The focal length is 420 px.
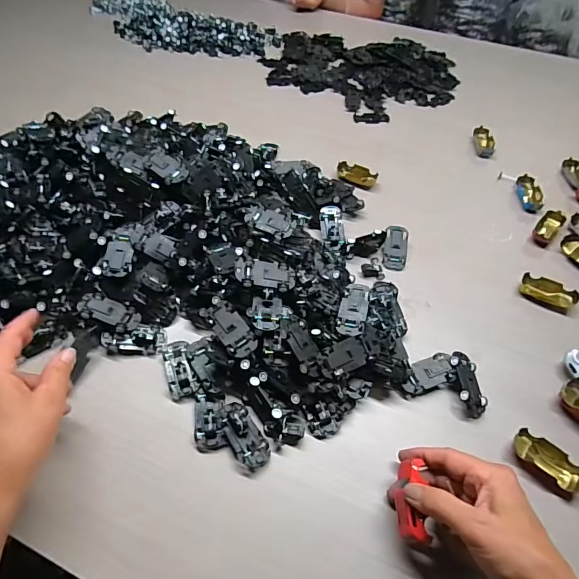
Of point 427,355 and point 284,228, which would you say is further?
point 284,228

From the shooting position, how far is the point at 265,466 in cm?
39.0

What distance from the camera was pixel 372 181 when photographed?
0.648 metres

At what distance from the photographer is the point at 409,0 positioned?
196.0 centimetres

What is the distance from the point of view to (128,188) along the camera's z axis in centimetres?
52.1

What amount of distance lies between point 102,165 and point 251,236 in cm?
22.3

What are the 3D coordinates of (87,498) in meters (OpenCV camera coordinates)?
(-0.176, 0.182, 0.367)

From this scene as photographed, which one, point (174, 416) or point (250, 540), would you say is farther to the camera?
point (174, 416)

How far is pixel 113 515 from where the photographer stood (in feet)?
1.191

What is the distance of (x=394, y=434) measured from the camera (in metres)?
0.410

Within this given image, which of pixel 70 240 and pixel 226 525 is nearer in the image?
pixel 226 525

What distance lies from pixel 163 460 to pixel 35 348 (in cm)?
18.7

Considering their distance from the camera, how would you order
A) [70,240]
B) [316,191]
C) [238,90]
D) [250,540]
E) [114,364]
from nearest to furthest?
[250,540], [114,364], [70,240], [316,191], [238,90]

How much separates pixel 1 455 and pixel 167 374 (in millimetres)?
164

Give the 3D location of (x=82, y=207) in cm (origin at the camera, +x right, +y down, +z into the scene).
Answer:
(-25.3, -10.0, 51.6)

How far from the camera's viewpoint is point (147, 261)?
49.1 cm

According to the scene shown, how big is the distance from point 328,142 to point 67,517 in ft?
2.041

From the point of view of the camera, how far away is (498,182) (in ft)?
2.186

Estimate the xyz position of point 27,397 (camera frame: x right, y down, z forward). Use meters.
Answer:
(-0.198, 0.082, 0.319)

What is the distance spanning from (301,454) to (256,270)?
7.43 inches

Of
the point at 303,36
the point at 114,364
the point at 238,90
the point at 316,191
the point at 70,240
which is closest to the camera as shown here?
the point at 114,364

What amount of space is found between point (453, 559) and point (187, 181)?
471mm

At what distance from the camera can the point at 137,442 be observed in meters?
0.400
